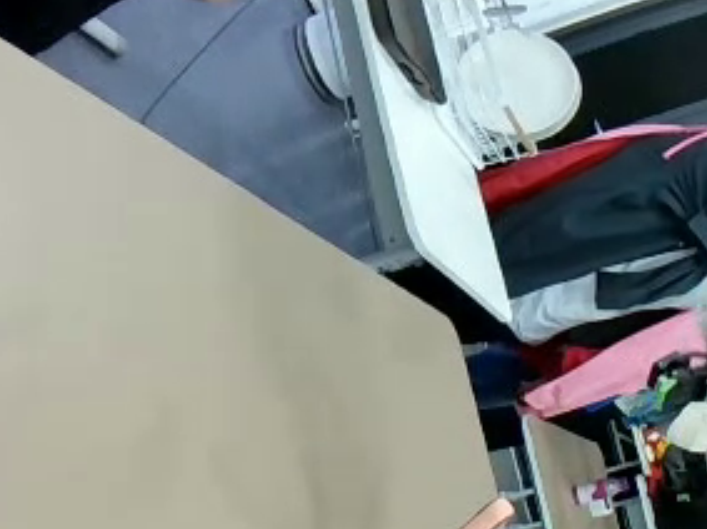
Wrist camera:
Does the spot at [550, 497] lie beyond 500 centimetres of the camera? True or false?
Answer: false
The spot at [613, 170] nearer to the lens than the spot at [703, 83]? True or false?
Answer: true
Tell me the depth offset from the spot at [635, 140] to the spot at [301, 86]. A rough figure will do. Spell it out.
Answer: one hundred thirty-six centimetres
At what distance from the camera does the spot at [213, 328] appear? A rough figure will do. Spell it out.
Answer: sixty-six centimetres
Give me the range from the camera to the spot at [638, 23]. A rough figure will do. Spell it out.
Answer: five hundred five centimetres
